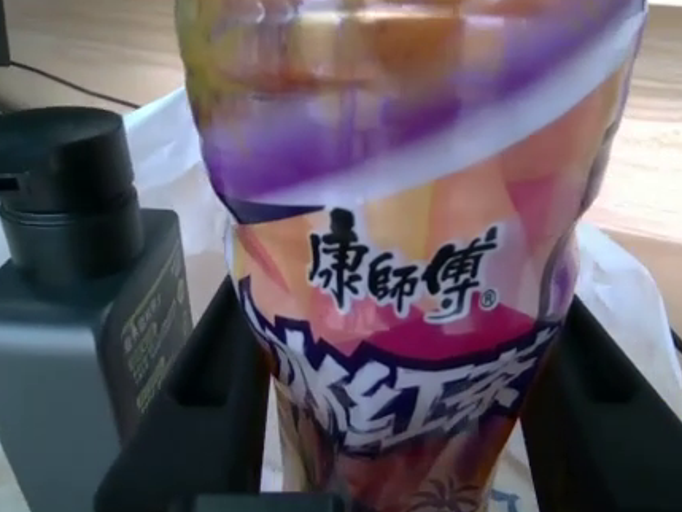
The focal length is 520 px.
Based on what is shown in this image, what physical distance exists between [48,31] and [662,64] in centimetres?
53.1

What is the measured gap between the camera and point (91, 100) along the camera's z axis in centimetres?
52.7

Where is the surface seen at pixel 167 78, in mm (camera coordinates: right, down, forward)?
(-160, -165, 491)

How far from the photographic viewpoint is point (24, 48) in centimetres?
52.9

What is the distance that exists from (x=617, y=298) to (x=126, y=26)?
0.466 metres

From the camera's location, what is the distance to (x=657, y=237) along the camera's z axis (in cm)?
40.2

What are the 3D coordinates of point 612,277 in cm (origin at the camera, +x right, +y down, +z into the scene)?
(11.7, 0.9, 22.2)

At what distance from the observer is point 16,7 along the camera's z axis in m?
0.510

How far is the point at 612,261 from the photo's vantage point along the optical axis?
226 millimetres

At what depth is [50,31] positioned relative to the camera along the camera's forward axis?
509mm

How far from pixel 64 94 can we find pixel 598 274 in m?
0.526

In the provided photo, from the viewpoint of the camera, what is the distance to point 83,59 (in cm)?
51.3

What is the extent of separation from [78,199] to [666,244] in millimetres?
423

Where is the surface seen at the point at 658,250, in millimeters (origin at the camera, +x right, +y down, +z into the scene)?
(239, -4, 387)

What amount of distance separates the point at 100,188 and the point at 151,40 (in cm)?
43.3

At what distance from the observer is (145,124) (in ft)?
0.675

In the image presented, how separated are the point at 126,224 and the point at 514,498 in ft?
0.575

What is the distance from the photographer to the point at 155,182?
9.05 inches
